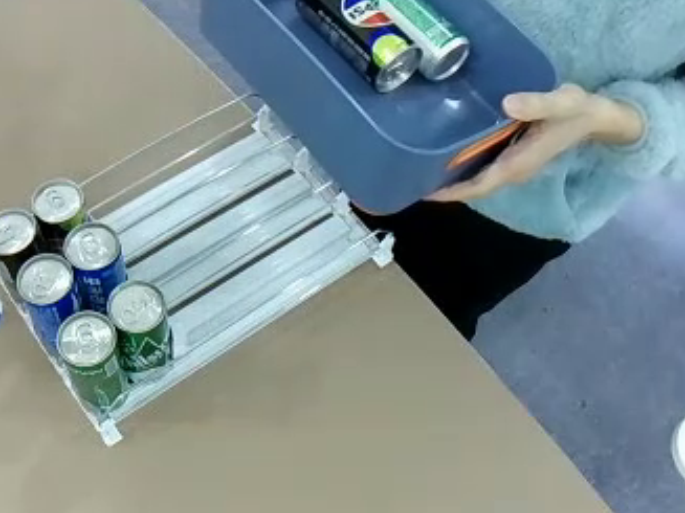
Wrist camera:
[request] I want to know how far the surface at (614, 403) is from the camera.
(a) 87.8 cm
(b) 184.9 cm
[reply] b
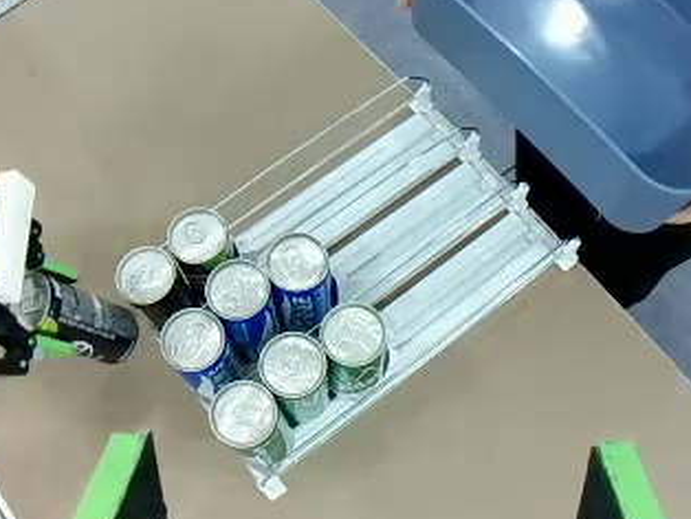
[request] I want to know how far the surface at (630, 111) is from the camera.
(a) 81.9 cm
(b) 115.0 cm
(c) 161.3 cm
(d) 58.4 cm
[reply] d
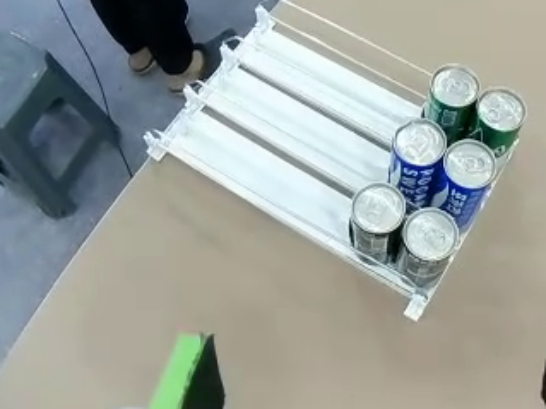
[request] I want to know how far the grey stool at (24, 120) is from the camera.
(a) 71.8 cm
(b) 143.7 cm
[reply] b
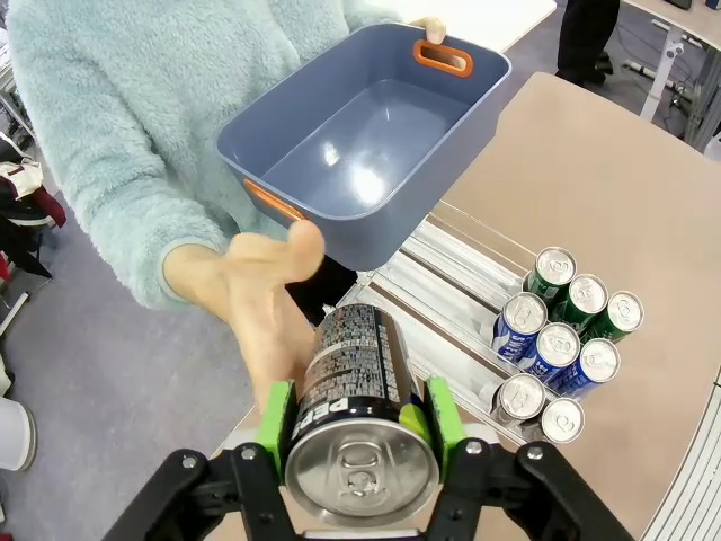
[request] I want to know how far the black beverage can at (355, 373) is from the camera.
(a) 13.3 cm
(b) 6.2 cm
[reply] a
